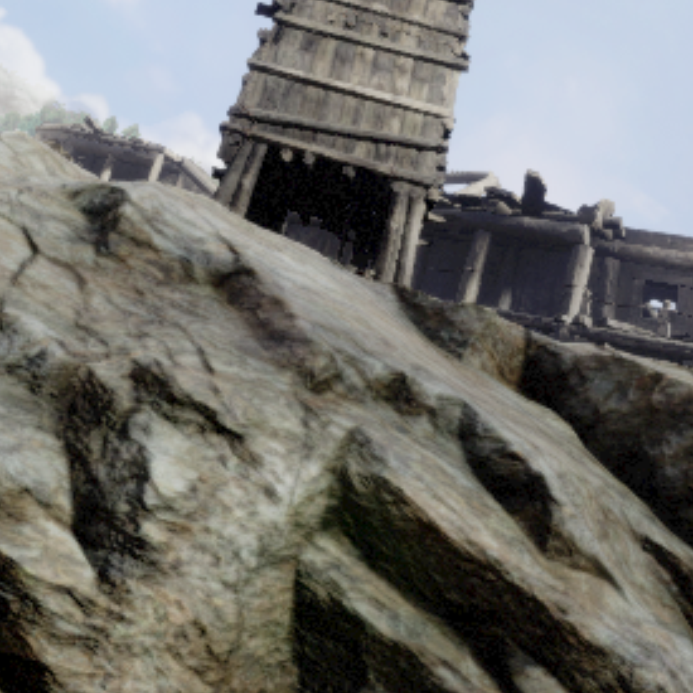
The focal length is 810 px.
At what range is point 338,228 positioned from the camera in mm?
16394

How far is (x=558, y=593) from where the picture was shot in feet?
15.7

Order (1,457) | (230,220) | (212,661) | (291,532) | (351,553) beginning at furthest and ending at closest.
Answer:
(230,220) → (351,553) → (291,532) → (212,661) → (1,457)

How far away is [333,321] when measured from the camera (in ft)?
18.3

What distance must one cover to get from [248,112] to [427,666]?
1047cm

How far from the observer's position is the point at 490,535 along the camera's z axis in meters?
4.87

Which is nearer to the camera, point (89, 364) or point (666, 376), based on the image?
point (89, 364)

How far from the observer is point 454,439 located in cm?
552

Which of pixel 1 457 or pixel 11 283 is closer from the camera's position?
pixel 1 457

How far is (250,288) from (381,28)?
9915 mm

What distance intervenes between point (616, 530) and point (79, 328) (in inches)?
154

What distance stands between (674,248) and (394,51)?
9.50 meters

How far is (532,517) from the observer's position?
16.8 feet

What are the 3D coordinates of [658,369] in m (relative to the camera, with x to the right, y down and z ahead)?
(2.61, 0.10, 7.47)

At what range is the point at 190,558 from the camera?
4.15 metres

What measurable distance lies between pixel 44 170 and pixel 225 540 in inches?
144

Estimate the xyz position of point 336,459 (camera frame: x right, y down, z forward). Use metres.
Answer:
(-0.08, 0.58, 4.80)

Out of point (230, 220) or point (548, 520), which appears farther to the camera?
point (230, 220)

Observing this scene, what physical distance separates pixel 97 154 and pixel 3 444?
32451mm

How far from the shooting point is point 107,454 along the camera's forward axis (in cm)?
421

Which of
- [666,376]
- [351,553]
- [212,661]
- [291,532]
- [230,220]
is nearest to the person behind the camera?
[212,661]

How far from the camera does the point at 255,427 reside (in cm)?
458

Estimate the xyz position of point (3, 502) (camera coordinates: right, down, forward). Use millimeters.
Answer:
(-1607, 702, 3838)
